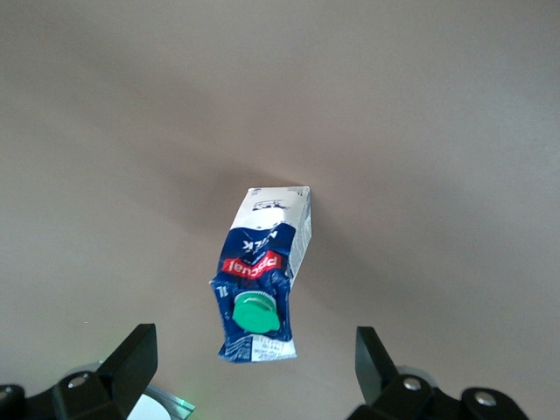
[request] Which is the far one, point (x=450, y=173) or the carton @ (x=262, y=280)?
[reply] That's point (x=450, y=173).
[request] From the camera, how far is point (x=493, y=353)?
[reply] The depth is 47.9 centimetres.
[request] Quick one: depth of point (x=22, y=55)?
[reply] The depth is 37.2 centimetres.
